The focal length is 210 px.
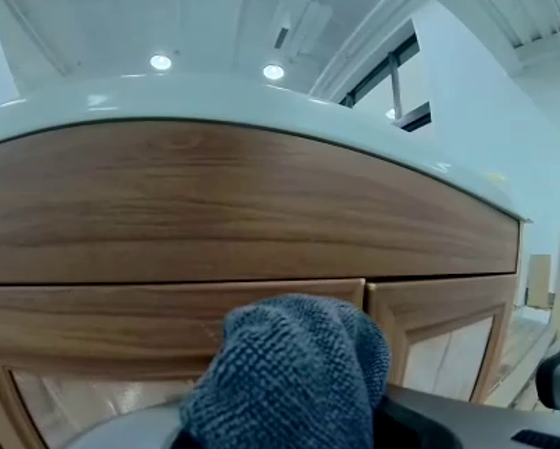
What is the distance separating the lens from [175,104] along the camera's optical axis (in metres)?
0.092

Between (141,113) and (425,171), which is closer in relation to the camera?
(141,113)

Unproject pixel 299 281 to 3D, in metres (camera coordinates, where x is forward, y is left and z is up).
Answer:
(0.100, -0.009, -0.028)

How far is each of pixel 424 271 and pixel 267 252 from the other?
11.2 centimetres

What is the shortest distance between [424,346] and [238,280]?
0.161m

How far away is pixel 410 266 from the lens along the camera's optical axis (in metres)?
0.120

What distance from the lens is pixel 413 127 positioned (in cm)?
302.8

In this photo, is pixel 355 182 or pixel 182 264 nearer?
pixel 182 264

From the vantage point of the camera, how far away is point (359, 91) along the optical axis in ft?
15.139

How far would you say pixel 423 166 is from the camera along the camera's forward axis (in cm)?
12.6

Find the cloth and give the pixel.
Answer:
(289,392)

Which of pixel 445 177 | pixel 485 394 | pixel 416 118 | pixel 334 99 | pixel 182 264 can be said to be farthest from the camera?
pixel 334 99

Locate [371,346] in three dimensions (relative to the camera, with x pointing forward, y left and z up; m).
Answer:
(0.067, -0.035, -0.047)

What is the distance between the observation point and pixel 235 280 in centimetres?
9.3

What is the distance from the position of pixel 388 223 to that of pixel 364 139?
0.168 feet

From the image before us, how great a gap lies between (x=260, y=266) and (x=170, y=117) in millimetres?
81

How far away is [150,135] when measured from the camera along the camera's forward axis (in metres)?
0.089

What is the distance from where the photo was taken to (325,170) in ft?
0.358
